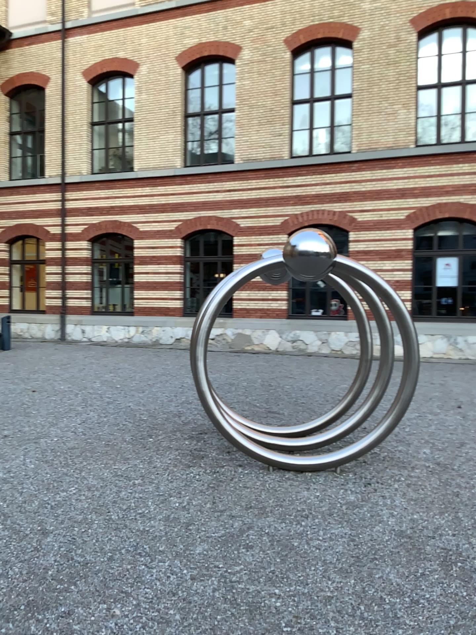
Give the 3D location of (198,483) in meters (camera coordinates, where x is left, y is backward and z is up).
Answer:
(0.32, -4.32, -1.43)

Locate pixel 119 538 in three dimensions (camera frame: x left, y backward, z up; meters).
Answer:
(0.76, -3.36, -1.46)

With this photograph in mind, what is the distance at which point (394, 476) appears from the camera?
452 cm

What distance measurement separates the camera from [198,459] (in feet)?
16.2

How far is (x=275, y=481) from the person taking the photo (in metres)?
4.42

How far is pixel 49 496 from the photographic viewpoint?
4.01 metres

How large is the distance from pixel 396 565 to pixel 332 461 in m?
1.71

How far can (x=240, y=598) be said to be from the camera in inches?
108

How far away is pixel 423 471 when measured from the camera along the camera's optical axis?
4.61 m

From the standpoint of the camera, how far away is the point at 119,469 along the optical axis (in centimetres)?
461

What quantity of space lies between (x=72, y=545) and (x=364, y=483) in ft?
7.74

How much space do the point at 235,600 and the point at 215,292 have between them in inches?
107

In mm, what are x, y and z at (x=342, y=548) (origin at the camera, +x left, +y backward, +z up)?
(-659, -3283, -1488)

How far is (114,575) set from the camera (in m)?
2.92

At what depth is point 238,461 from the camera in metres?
4.89
